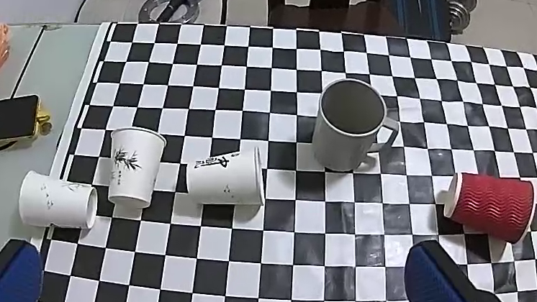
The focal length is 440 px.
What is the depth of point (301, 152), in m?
0.61
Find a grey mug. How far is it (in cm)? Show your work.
Position in the image: (351, 111)
Opposite edges: (312, 148), (382, 97)
Span in pixels = sqrt((382 - 312)^2 + (148 - 97)^2) = 87 px
True span: about 11.2 cm
Depth = focal length * true span / span in pixels = 440 * 11.2 / 87 = 56.6 cm
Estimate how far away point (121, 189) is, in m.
0.53
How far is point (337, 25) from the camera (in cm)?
122.1
